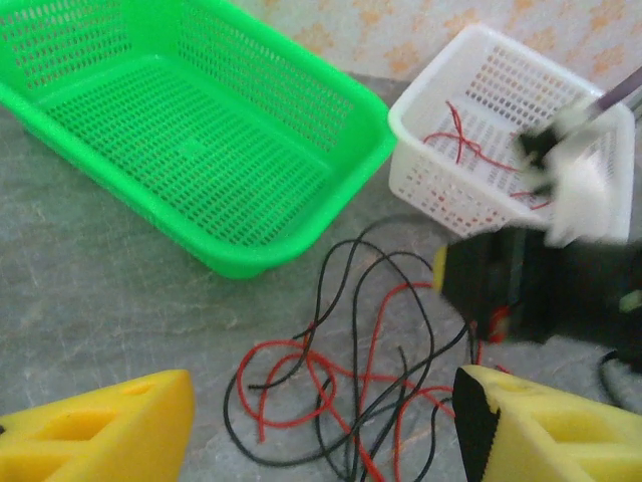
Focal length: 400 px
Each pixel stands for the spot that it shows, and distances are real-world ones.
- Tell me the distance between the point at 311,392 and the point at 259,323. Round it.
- 7cm
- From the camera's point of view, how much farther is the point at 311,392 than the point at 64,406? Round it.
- 26cm
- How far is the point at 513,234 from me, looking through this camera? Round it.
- 20cm
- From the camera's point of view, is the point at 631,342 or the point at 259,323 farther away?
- The point at 259,323
